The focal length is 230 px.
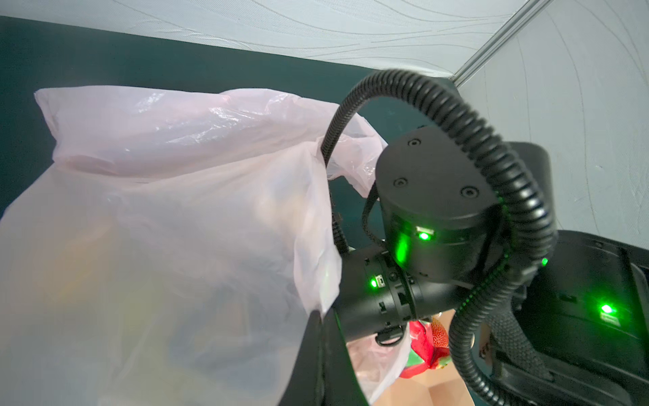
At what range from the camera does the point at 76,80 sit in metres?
0.321

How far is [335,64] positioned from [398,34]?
15.6 centimetres

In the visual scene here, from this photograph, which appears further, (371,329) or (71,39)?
(71,39)

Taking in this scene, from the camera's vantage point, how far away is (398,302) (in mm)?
142

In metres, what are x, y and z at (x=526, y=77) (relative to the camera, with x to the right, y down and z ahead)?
(0.529, -0.285, 0.584)

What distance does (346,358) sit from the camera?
7.0 centimetres

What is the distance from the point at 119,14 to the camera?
360 mm

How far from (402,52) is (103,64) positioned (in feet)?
1.986

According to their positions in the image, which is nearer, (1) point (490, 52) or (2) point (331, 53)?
(2) point (331, 53)

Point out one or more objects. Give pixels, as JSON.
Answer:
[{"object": "plastic bag", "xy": [158, 228]}]

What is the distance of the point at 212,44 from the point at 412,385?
0.633 m

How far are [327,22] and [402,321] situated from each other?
1.674ft

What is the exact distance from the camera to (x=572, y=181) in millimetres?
528

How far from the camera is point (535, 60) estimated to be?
56.5 cm

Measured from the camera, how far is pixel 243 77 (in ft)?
1.400

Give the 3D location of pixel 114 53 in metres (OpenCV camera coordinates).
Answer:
(-0.326, -0.208, 0.354)

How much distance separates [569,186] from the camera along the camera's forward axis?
533mm

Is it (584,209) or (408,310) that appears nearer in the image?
(408,310)
